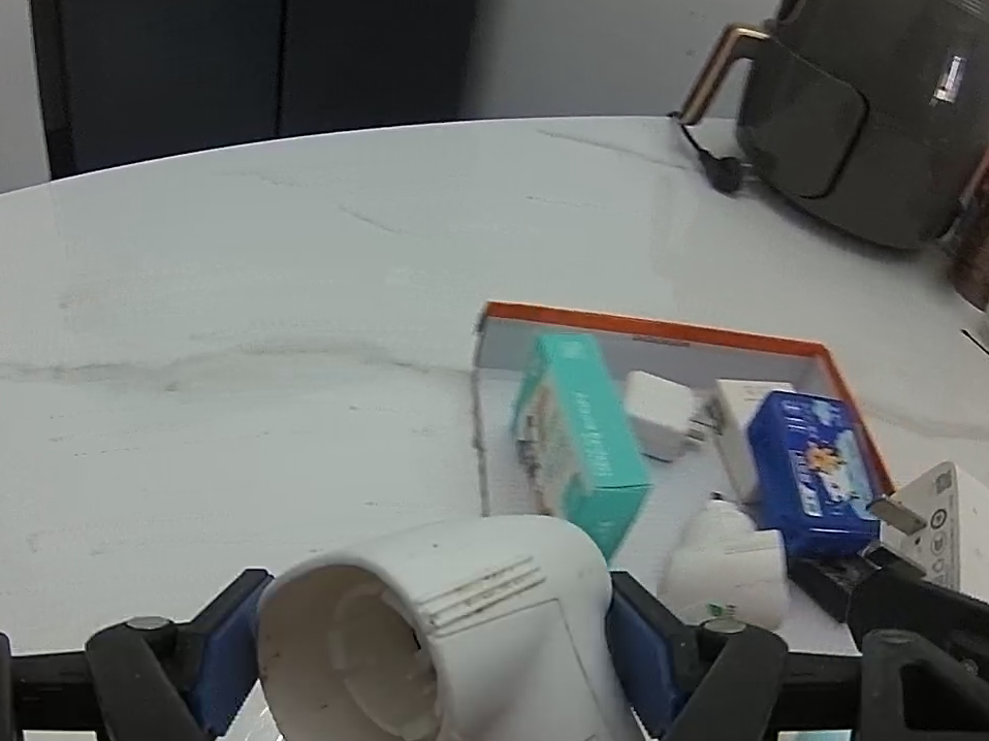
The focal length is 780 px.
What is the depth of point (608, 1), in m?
1.174
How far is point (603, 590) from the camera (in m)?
0.124
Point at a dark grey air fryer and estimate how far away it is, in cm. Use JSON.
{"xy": [881, 76], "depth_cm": 55.2}
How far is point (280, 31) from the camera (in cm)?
126.1
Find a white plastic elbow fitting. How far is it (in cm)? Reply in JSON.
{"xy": [404, 701], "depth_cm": 13.0}
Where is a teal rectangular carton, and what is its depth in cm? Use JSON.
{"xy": [571, 430], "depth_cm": 34.1}
